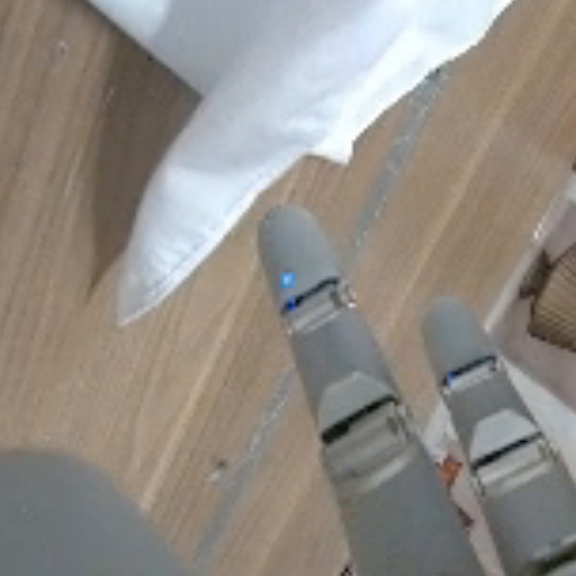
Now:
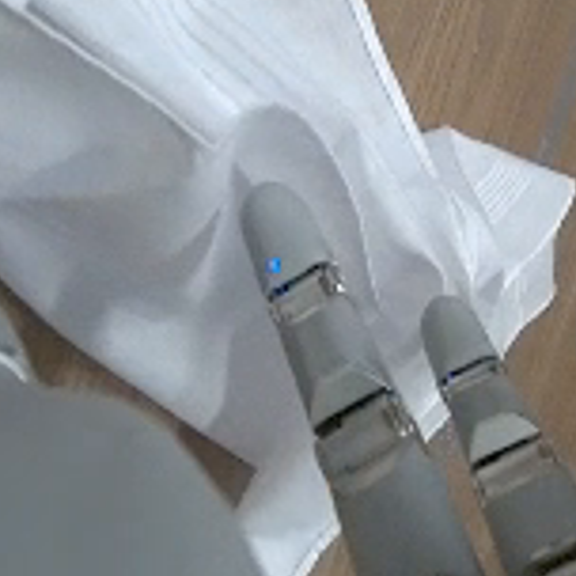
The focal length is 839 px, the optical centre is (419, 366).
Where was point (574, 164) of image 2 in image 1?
out of view
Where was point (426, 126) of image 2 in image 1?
out of view
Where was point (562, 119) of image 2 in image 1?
out of view
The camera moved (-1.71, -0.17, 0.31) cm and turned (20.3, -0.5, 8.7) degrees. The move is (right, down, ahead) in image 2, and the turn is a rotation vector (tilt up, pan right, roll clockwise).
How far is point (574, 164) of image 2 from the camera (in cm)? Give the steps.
Same point in image 1: out of view, so can't triangulate
Estimated depth ≈ 48.9 cm
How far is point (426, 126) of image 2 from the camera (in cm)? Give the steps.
Same point in image 1: out of view, so can't triangulate
Estimated depth ≈ 35.6 cm
